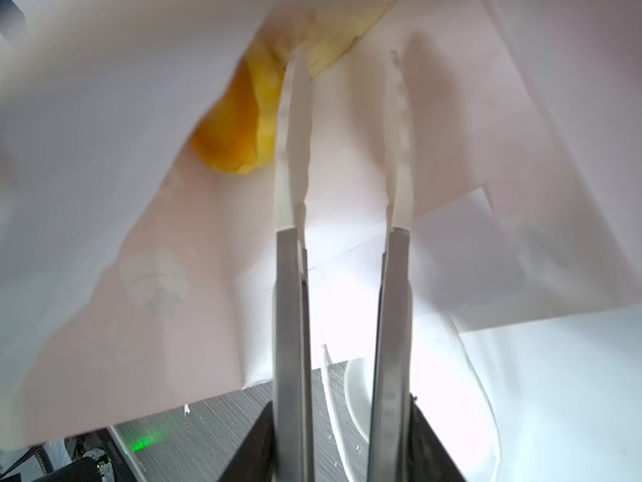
In this photo, does pixel (598, 187) lie less than 60 millimetres from the point the shot was taken from? Return a boolean.
Answer: false
Can you tell how far pixel (618, 195) is from the camera?
Answer: around 126 millimetres
How far apart, point to point, are pixel (583, 429) and pixel (539, 268)?
Answer: around 72 millimetres
Which object lies further away from the lens, pixel (171, 450) or pixel (539, 268)?
Answer: pixel (171, 450)
Along the optical axis, what's the offset from pixel (640, 88) to pixel (344, 364)?
Answer: around 79 millimetres
How far back from the lens is pixel (583, 429)?
Answer: around 130 millimetres
What is the Euclidean distance between pixel (598, 187) and pixel (618, 195)?
Answer: around 8 millimetres
